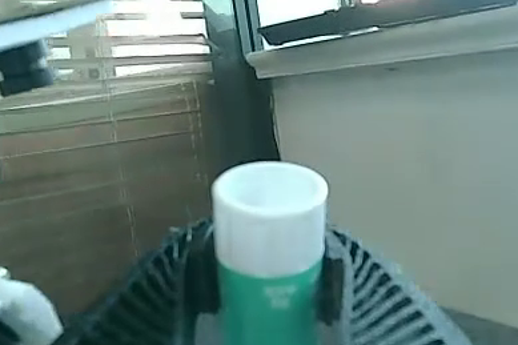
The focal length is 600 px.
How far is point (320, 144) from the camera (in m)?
0.615
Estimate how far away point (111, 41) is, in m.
0.600
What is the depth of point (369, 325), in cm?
9.5
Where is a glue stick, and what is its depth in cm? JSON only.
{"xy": [268, 335], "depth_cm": 11.5}
